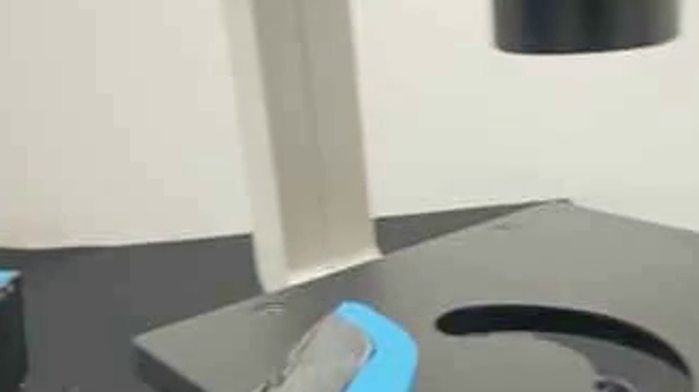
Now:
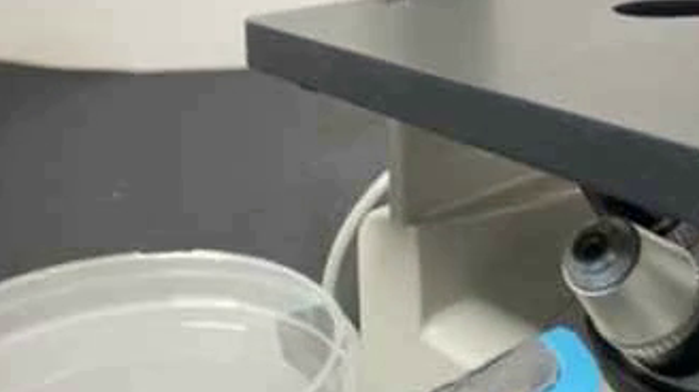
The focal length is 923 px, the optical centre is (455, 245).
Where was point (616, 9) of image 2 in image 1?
[438, 323]
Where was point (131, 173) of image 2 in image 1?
[97, 365]
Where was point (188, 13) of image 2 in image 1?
[165, 193]
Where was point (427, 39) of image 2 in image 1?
[272, 367]
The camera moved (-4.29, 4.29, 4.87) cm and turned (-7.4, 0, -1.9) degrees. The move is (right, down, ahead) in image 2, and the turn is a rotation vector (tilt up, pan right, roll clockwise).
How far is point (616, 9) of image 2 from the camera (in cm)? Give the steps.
In image 1: (438, 323)
Lens distortion: small
Corrected for the turn = (438, 323) rotated by (7.4, 0, 1.9) degrees = (437, 203)
Disparity in y = 203 - 9 = 194 px
Pixels from centre = 203 - 245 = -42 px
Depth = (focal length * move down - pixels from centre * move ahead) / disparity = (923 * 4.29 - (-42) * 4.87) / 194 = (3959.67 - (-204.54)) / 194 = 4164.21 / 194 = 21.5 cm
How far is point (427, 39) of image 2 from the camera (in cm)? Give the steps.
In image 1: (272, 367)
Lens distortion: small
Corrected for the turn = (272, 367) rotated by (7.4, 0, 1.9) degrees = (272, 241)
Disparity in y = 241 - 39 = 202 px
Pixels from centre = 241 - 245 = -4 px
Depth = (focal length * move down - pixels from centre * move ahead) / disparity = (923 * 4.29 - (-4) * 4.87) / 202 = (3959.67 - (-19.48)) / 202 = 3979.15 / 202 = 19.7 cm
